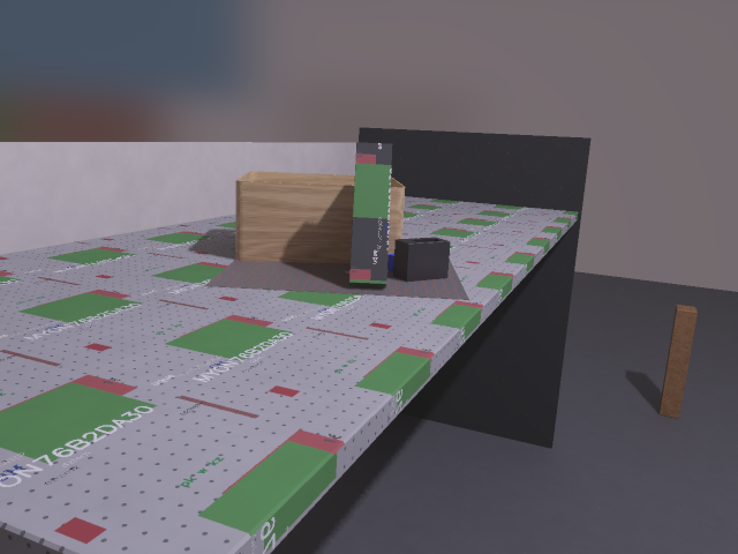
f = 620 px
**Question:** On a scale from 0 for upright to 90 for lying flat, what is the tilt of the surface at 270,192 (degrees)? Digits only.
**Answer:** 0

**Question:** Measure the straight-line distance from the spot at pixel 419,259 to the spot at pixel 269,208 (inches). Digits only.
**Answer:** 11

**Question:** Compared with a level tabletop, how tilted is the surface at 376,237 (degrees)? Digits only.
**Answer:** 65

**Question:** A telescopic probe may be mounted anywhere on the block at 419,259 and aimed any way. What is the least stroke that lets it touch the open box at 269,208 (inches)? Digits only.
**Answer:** 3

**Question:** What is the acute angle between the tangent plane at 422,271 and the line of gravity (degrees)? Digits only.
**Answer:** 0

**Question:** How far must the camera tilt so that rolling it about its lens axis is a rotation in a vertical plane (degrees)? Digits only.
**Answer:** 13

